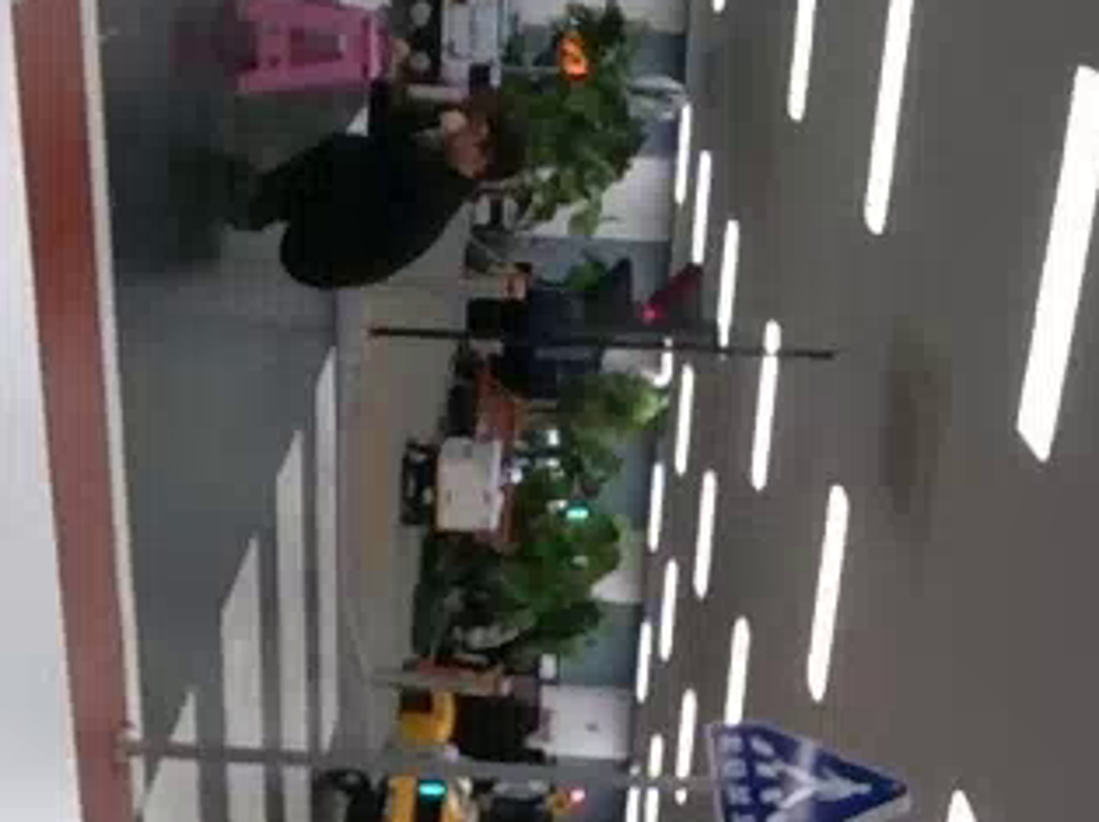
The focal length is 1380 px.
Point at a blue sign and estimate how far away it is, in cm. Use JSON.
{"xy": [789, 795], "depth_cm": 346.8}
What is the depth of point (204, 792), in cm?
463.9
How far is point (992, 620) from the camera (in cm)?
499.7
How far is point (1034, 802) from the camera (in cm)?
449.1
